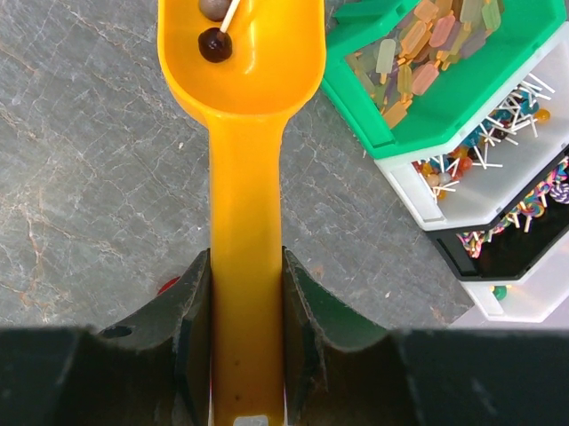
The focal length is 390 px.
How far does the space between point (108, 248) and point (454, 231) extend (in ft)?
1.139

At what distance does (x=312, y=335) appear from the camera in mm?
71

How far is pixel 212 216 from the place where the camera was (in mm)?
120

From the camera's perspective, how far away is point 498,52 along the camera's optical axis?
341mm

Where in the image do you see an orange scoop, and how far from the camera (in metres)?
[246, 177], 0.120 metres

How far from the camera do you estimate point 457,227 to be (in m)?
0.416

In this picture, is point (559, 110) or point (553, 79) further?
point (559, 110)

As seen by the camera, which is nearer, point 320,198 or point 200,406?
point 200,406

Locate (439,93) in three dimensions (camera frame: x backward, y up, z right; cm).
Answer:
(-35.4, 10.7, 13.7)

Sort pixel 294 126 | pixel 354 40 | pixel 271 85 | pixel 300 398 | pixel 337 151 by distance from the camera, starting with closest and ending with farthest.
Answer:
pixel 300 398
pixel 271 85
pixel 354 40
pixel 294 126
pixel 337 151

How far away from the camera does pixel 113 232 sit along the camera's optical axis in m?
0.316

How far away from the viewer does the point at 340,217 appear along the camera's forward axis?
1.371ft

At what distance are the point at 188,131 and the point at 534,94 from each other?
334 mm

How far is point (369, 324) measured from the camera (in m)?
0.081

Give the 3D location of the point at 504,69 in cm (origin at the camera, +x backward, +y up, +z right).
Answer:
(-32.7, 11.7, 17.8)

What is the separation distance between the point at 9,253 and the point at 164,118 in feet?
0.535

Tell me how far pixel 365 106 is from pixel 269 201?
231 mm

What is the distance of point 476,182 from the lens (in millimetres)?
423
